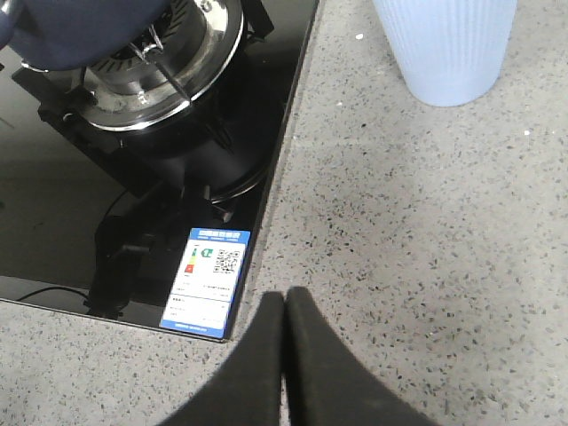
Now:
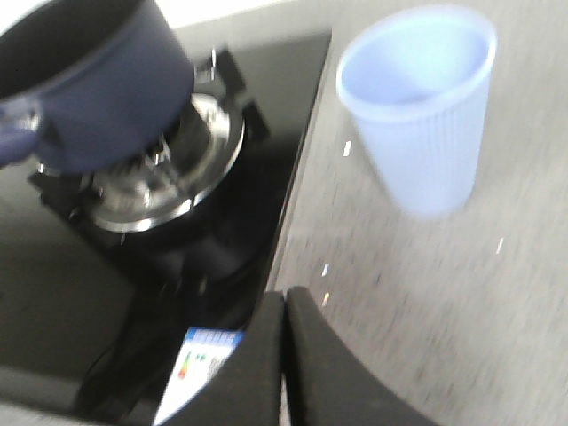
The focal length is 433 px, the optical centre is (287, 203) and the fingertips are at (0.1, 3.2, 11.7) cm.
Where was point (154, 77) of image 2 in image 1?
out of view
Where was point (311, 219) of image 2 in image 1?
[317, 120]
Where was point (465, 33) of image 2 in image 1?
out of view
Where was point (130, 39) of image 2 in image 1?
out of view
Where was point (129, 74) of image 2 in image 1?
out of view
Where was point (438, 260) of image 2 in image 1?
[457, 154]
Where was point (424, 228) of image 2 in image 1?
[443, 119]
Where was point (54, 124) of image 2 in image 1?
[28, 8]
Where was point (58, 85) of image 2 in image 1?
out of view
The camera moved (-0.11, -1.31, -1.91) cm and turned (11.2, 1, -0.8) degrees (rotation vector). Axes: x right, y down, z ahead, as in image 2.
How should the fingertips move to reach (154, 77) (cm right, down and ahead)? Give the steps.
In image 1: out of view, so can't triangulate
Depth ~ 33.2 cm
Right of the camera = (x - centre x) * depth / focal length = (154 - 287) * 33.2 / 433 = -10.2 cm
Down from the camera = (y - centre y) * depth / focal length = (77 - 203) * 33.2 / 433 = -9.7 cm
From the fingertips = (right, down, depth) - fingertips = (-10.2, -9.7, 33.2) - (0.1, 3.2, 11.7) = (-10.3, -12.9, 21.5) cm
Would closing now pinch that exact spot? no
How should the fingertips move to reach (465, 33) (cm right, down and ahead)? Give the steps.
In image 1: out of view, so can't triangulate
Depth ~ 24.2 cm
Right of the camera ~ 9.8 cm
Down from the camera ~ -9.4 cm
From the fingertips = (right, down, depth) - fingertips = (9.8, -9.4, 24.2) - (0.1, 3.2, 11.7) = (9.7, -12.6, 12.5) cm
Would closing now pinch that exact spot? no
